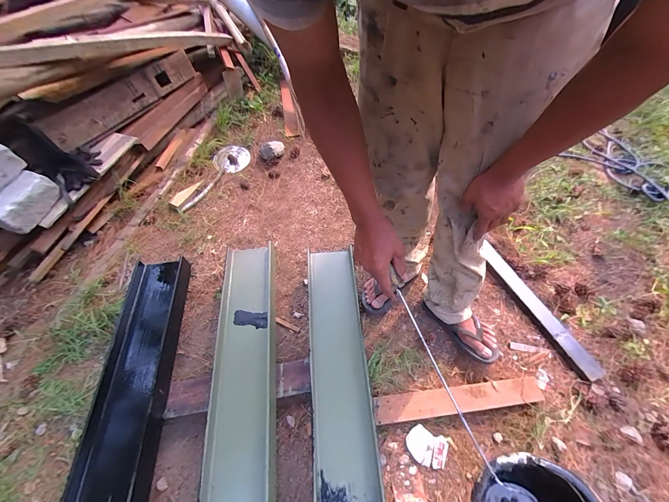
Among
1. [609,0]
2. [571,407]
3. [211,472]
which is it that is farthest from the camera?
[571,407]

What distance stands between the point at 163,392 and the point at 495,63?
3.317 ft

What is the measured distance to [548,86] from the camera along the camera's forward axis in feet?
1.42

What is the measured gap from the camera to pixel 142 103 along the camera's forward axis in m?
1.31

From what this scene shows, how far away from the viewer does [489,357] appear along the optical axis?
782 mm

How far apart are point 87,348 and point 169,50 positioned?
1357 millimetres

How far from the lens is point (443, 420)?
755mm

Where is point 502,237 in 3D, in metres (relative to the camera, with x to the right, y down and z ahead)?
(0.617, -0.050, 1.035)

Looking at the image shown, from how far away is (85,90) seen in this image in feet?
3.83

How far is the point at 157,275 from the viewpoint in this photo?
0.96m

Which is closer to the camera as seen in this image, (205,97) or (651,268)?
(651,268)

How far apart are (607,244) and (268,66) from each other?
2000mm

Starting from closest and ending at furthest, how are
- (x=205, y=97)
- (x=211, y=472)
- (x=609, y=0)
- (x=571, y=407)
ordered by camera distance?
(x=609, y=0) < (x=211, y=472) < (x=571, y=407) < (x=205, y=97)

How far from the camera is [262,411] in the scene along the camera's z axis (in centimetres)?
74.2

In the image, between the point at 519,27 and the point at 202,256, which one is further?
the point at 202,256

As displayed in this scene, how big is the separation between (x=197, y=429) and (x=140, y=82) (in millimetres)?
1438

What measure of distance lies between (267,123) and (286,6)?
1419 mm

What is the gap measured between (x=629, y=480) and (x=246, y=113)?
1998 mm

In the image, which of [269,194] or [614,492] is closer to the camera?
[614,492]

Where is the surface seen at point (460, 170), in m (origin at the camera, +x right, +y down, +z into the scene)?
(0.251, -0.160, 0.561)

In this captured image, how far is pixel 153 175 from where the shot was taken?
1318 millimetres

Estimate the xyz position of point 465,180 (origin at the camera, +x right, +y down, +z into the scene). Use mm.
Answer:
(267, -144, 574)

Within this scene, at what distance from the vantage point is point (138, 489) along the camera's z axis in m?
0.63
